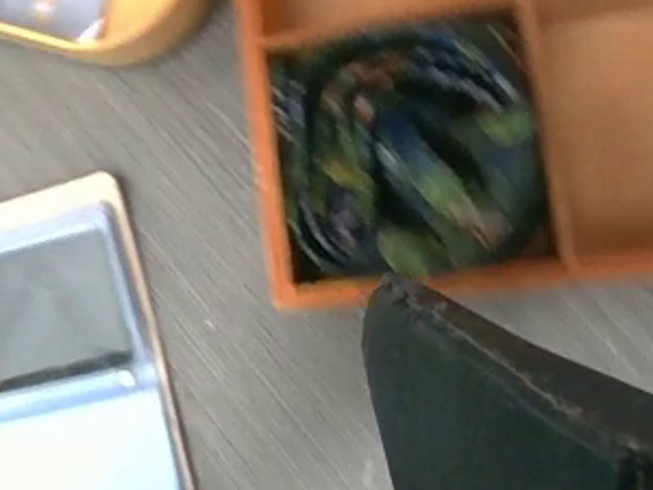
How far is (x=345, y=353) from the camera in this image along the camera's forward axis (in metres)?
0.36

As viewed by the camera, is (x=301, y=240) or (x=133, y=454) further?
(x=133, y=454)

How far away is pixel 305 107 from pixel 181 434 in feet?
0.46

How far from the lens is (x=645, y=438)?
3.58 inches

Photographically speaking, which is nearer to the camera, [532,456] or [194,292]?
[532,456]

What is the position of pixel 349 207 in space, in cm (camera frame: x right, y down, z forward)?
(0.6, -1.1, 29.7)

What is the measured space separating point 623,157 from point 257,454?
0.538 ft

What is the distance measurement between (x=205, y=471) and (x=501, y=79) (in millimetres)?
182

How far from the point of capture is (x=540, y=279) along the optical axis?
301 millimetres

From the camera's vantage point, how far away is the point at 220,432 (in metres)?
0.36

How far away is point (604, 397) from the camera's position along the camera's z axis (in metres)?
0.10

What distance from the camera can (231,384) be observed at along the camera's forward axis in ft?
1.19

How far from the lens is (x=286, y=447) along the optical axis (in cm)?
35.8

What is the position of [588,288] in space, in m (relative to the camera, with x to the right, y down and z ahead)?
(0.085, 0.014, 0.346)

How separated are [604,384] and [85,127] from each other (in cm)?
29.9

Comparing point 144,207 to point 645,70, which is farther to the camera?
point 144,207

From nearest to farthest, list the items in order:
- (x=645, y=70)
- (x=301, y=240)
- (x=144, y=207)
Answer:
(x=301, y=240) → (x=645, y=70) → (x=144, y=207)

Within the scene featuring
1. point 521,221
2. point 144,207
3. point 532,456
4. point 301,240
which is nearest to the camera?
point 532,456

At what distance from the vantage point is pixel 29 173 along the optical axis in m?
0.38

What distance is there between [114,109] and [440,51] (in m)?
0.14

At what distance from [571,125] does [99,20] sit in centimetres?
17.7

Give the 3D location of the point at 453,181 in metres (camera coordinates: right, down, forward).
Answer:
(0.034, -0.018, 0.276)

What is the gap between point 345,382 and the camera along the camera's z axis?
1.168 ft
